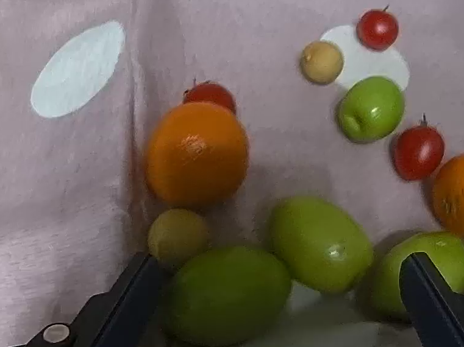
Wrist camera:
(1) Swinging the camera to the left, is the pink cloth near <41, 198> lost from view later or earlier than the middle of the current shot?
Solution: later
(2) Reading the photo as a north-up map, which of the small olive-yellow fruit near <178, 237> or the green fruit near <225, 295> would you reach first when walking in from its southern edge?
Solution: the green fruit
